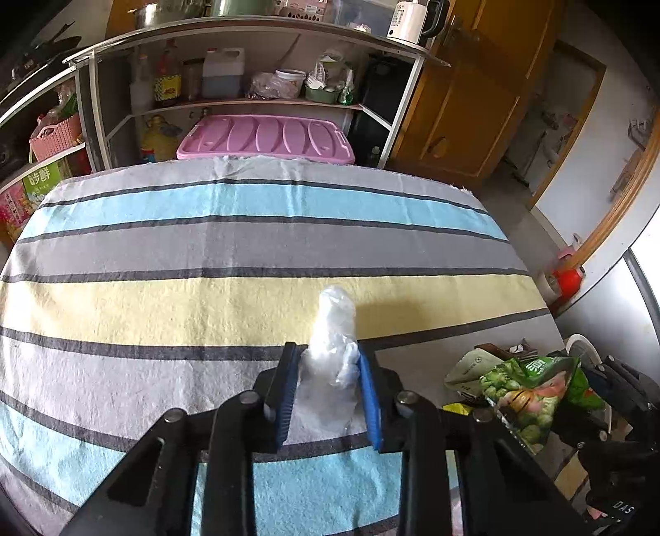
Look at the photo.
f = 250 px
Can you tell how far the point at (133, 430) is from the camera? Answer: 8.2 cm
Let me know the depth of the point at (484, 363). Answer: 12.0 cm
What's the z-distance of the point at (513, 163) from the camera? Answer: 225.8 cm
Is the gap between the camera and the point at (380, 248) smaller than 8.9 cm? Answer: nope
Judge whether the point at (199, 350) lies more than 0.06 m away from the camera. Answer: yep
